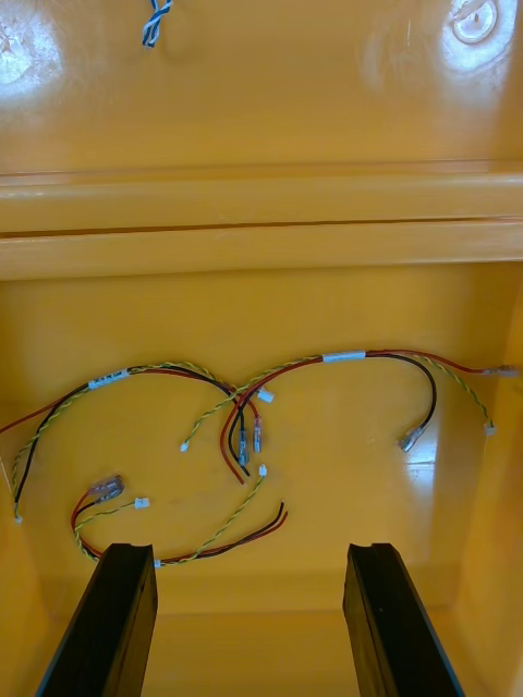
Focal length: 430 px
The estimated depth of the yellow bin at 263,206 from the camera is 0.149 m.
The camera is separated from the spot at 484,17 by 0.181 m.
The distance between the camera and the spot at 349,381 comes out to 0.245 m.
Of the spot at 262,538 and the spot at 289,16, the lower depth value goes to the spot at 289,16.
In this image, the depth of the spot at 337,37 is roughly 0.182 m.
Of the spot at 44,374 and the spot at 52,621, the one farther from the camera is the spot at 52,621.
